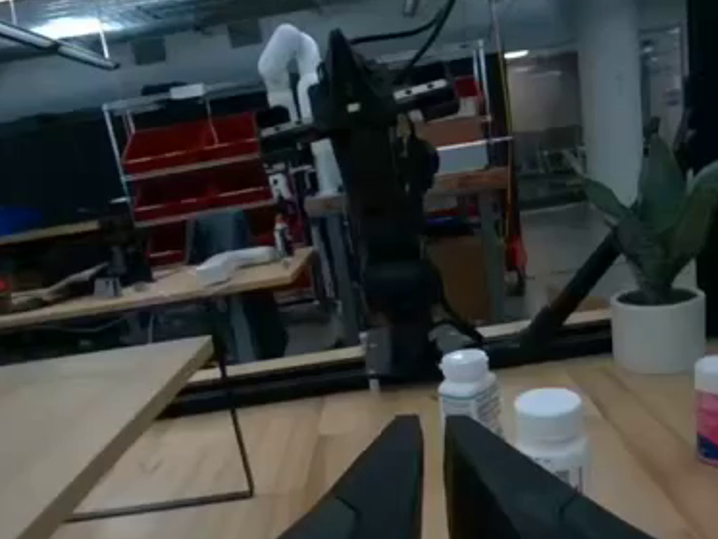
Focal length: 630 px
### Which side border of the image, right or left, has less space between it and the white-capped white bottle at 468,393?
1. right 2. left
1.

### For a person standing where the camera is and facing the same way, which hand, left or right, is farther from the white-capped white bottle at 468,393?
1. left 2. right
1.

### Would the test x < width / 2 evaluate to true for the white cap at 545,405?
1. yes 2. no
2.

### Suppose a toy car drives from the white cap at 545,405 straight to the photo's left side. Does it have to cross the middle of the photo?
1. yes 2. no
1.

